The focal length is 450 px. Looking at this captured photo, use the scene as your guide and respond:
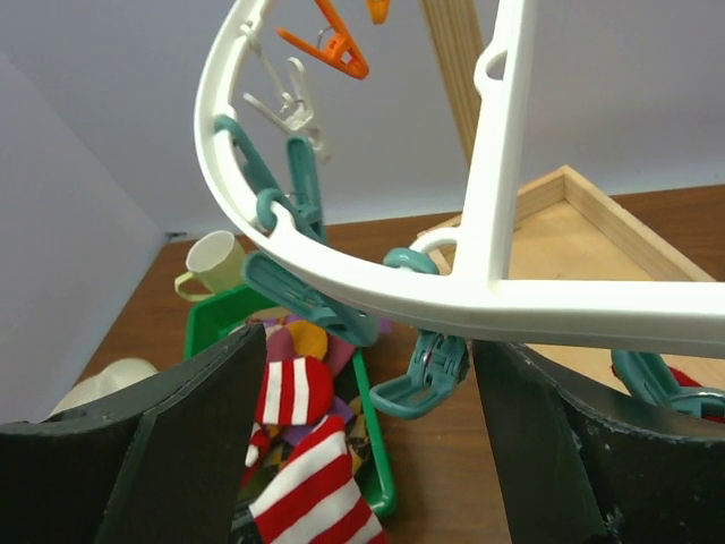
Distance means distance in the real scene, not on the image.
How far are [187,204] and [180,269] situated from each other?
13.3cm

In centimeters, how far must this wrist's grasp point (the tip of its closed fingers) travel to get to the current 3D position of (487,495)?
36.7

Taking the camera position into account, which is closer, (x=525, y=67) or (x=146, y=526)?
(x=146, y=526)

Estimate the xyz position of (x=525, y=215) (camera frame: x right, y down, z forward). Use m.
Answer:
(0.220, -0.090, 0.638)

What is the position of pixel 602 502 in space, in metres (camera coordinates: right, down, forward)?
(0.035, 0.034, 0.067)

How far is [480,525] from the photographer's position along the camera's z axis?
42.2 cm

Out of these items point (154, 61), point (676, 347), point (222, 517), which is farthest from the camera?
point (154, 61)

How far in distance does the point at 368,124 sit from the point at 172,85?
0.315m

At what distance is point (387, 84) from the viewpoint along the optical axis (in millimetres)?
613

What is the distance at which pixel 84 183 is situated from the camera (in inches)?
32.28

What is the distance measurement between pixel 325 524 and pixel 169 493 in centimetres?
21.4

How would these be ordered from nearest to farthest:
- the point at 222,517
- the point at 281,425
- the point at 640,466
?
the point at 640,466
the point at 222,517
the point at 281,425

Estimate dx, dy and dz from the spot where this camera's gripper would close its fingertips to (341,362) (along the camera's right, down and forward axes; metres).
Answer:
(-0.033, 0.078, 0.364)

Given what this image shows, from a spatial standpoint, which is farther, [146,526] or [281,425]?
[281,425]

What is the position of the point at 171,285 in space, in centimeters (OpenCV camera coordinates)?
(-37.8, 1.2, 84.0)

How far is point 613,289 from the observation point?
80mm

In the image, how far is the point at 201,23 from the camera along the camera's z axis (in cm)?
60.7

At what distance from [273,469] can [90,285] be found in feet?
1.897

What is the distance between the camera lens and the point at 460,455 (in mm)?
470

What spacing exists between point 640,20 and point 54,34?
31.58 inches

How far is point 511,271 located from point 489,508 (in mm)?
294

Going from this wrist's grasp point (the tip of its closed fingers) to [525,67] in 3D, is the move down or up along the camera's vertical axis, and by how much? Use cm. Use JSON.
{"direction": "up", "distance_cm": 7.8}

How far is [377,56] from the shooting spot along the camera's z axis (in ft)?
1.930

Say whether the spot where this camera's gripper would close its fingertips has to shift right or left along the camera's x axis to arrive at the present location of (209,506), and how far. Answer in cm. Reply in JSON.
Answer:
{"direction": "left", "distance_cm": 3.5}

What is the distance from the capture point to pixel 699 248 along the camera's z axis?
20.85 inches

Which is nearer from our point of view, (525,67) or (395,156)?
(525,67)

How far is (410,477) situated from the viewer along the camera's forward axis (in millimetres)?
471
